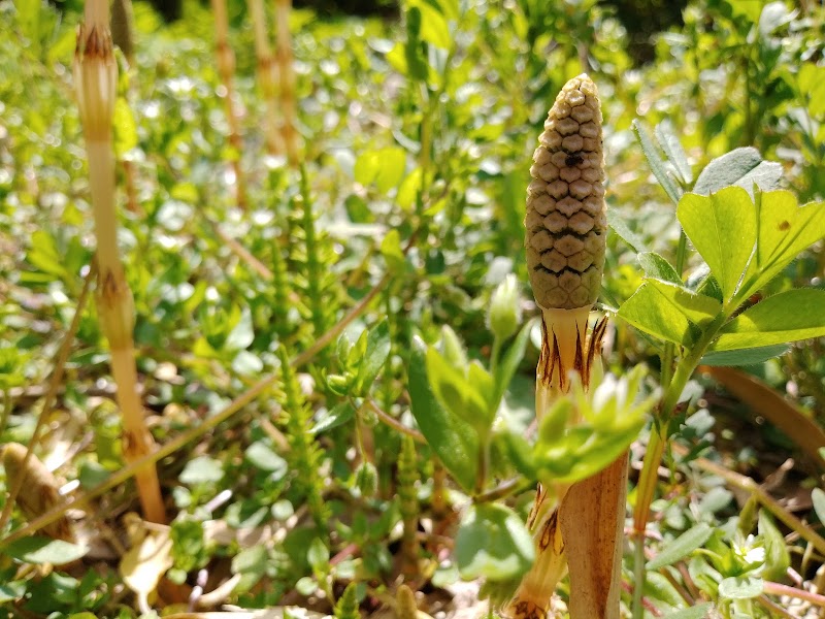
How wide is the small green leaflet at column 721, row 232, so I know how far to open the claw (centimeters)? Digits only.
0.8
Please estimate the real-world length of the pale brown cone at column 567, row 201, taking its longest visible dimension. Measure in centimeters. Digits only.
3.0
open gripper how much for the pale brown cone at column 567, row 201 (centimeters)? Digits only.
1.0
